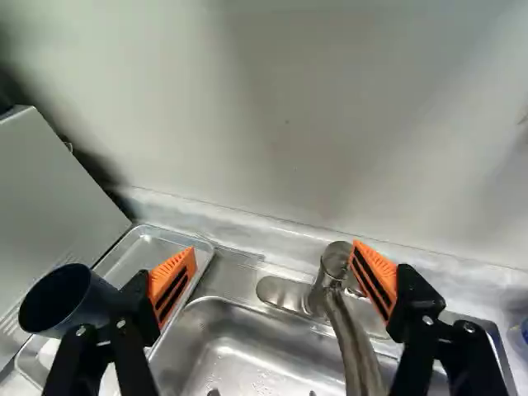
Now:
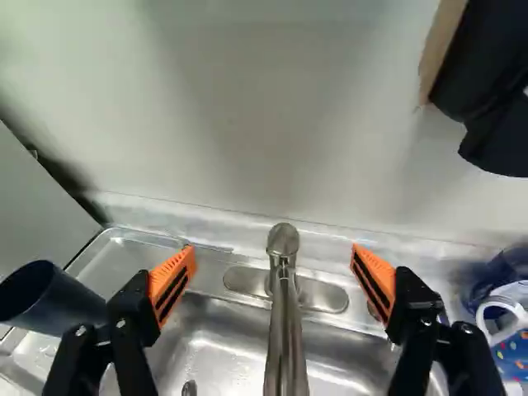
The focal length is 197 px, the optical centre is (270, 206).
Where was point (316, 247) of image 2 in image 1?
hidden
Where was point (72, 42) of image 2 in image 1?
[118, 26]
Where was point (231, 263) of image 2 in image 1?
[262, 272]
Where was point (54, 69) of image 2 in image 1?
[96, 56]
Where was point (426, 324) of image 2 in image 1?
on the gripper
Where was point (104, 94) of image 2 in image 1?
[148, 86]
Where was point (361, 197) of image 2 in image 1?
[426, 214]
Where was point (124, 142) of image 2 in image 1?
[164, 138]
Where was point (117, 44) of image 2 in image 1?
[170, 29]
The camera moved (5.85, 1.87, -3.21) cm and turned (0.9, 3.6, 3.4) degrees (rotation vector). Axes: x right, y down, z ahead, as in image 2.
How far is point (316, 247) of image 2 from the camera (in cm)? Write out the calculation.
Same point in image 1: hidden, so can't triangulate
Depth: about 42.4 cm
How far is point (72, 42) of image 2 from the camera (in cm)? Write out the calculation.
Same point in image 1: (118, 26)
Lens distortion: too large to triangulate
Depth: about 25.9 cm
